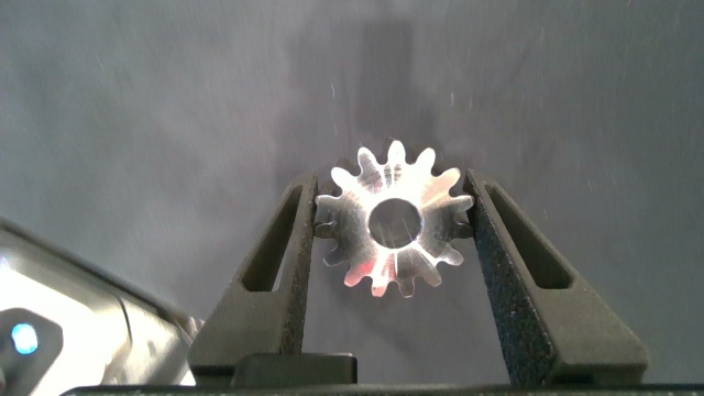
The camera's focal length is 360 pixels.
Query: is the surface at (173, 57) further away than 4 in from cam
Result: yes
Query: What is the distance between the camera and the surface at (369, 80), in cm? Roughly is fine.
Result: It's roughly 18 cm from the lens.
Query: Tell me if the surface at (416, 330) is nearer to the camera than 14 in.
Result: yes
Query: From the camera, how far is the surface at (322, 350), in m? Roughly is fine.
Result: 0.25 m.
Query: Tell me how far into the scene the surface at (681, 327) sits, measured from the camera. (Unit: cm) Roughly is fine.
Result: Close to 24 cm.
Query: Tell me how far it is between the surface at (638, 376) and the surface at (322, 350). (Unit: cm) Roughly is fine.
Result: I'd say 22 cm.
